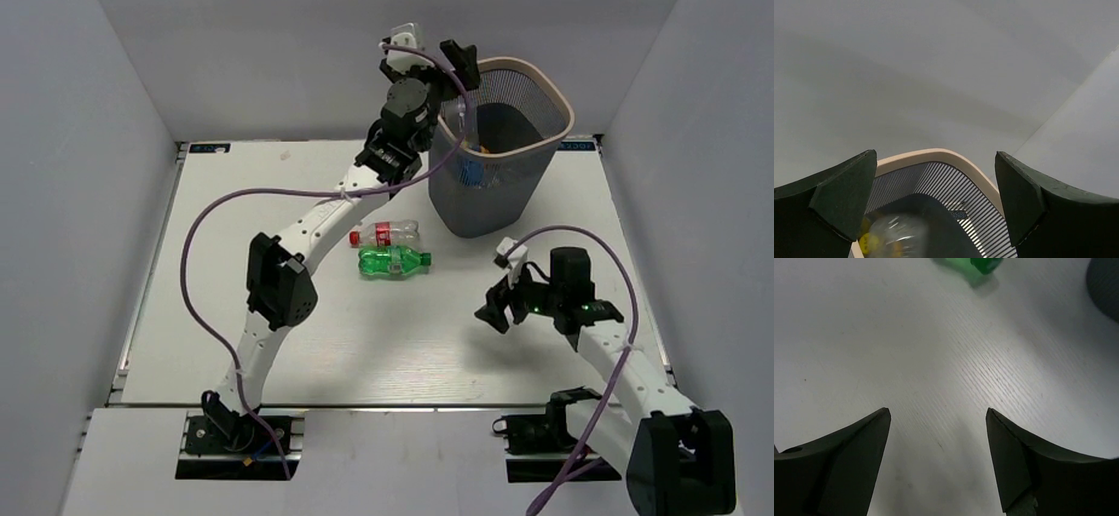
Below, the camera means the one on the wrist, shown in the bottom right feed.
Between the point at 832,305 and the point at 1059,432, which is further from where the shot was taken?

It's the point at 832,305.

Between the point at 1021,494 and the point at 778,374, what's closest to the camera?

The point at 1021,494, by the look of it.

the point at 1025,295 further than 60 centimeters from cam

No.

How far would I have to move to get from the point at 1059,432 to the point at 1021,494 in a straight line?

I get 15.7 centimeters.

